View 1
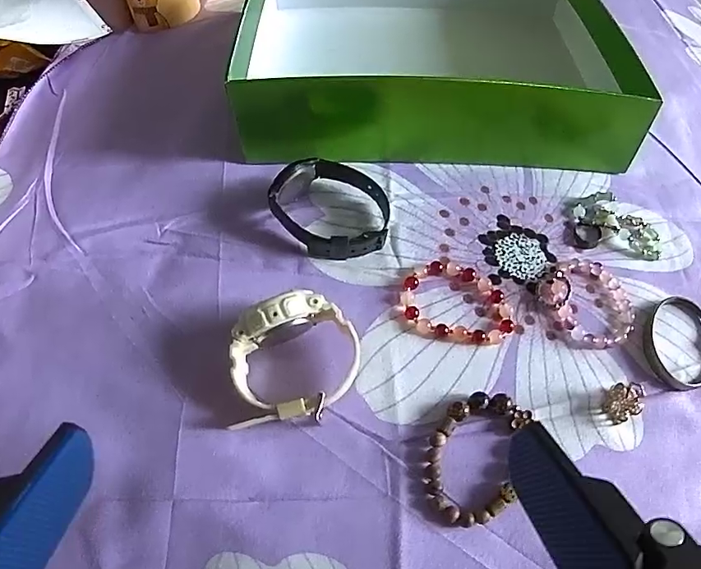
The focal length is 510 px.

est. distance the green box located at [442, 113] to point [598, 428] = 20.0 cm
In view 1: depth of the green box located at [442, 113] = 28.6 cm
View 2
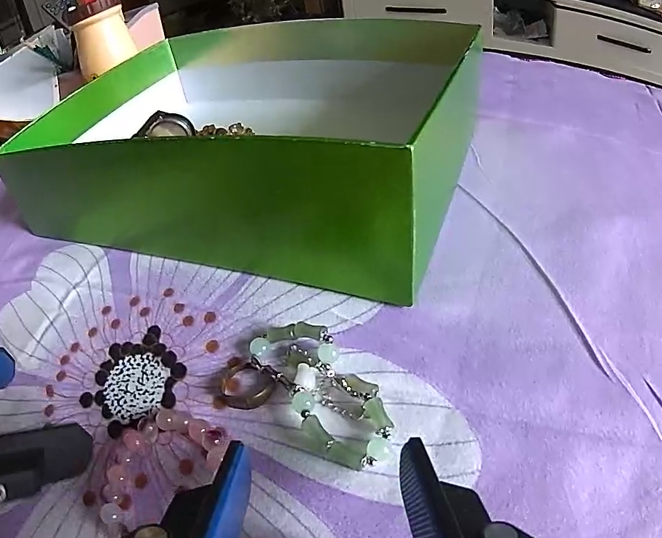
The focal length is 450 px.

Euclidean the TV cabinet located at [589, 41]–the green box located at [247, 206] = 180.7 cm
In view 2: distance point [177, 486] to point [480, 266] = 15.6 cm
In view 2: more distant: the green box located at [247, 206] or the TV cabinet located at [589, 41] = The TV cabinet
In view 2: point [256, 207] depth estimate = 17.4 cm
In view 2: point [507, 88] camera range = 35.8 cm
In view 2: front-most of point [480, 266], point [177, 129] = Point [480, 266]
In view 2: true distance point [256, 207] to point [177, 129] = 13.1 cm
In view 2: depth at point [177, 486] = 13.5 cm
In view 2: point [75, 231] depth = 24.6 cm
